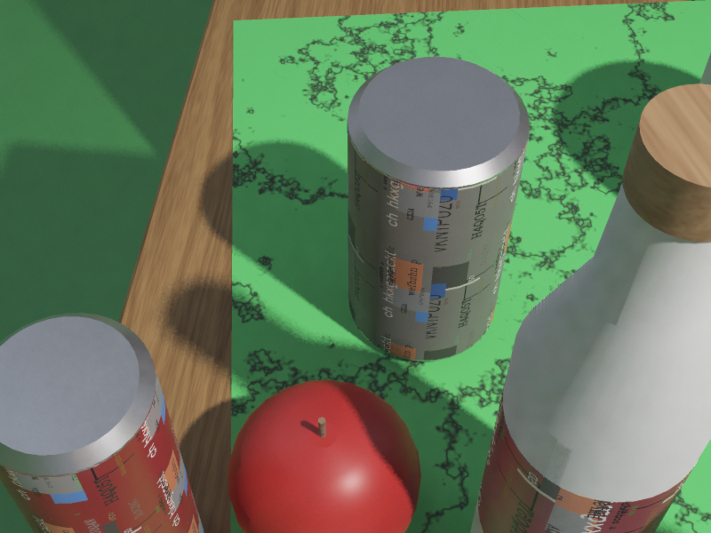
Query: Estimate how far from the lens the point at <46, 381> is. Report lengths in cm.
Result: 29.0 cm
Query: Check whether the point at <494, 7> lies at a greater depth than the can seen at <431, 202>.
Result: yes
Query: In this picture, how far from the camera is the point at <427, 481> in cm?
Result: 41.6 cm
Query: how far away is the point at <37, 350> from the point at <550, 487>
Report lengths in cm.
Result: 15.2 cm
Query: Which object, the point at <550, 487> or the point at <441, 194>, has more distance to the camera?
Result: the point at <441, 194>
Query: does the point at <37, 350> sit further than 70 cm away from the lens
Result: no
Query: In this picture, how far from the camera is the point at <672, 401> in cm?
Result: 25.8 cm
